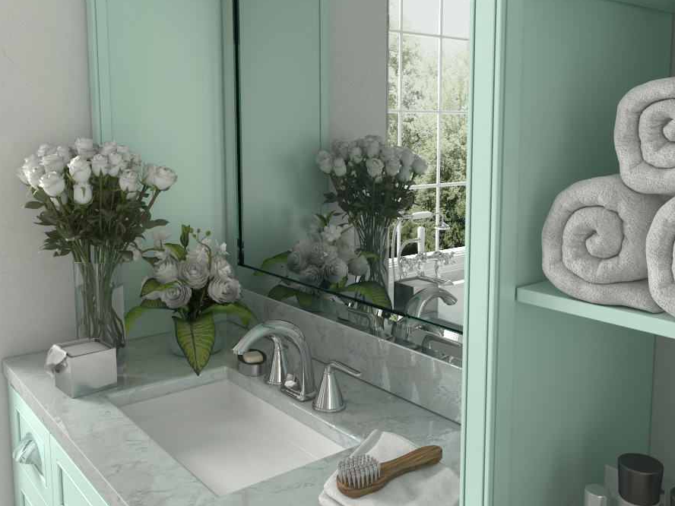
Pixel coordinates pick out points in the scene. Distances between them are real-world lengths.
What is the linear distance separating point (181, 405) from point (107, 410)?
267 mm

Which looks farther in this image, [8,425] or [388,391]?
[8,425]

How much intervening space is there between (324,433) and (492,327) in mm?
793

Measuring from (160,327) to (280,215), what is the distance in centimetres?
56

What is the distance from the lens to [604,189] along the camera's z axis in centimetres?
79

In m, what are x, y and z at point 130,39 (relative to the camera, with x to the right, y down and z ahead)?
(-0.63, -0.65, 2.02)

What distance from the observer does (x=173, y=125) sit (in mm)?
2143

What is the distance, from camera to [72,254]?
1.88 metres

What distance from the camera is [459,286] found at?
1.52 m

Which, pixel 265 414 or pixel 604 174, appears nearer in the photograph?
pixel 604 174

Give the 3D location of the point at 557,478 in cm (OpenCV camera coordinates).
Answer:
(33, 34, 104)

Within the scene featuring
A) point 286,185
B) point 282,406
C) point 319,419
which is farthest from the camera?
point 286,185

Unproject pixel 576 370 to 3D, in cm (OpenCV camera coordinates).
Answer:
(36, 18, 103)

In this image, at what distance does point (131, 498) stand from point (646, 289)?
0.96 m

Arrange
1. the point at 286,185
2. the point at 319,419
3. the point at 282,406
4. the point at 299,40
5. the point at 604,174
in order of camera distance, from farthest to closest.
the point at 286,185, the point at 299,40, the point at 282,406, the point at 319,419, the point at 604,174

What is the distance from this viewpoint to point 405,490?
1220mm

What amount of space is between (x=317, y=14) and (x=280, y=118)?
0.34m

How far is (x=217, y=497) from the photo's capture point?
1254mm

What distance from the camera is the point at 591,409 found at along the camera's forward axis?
1.07m

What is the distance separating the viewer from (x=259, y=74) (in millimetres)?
2065

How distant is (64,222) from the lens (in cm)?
175

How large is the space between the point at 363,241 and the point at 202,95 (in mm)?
828
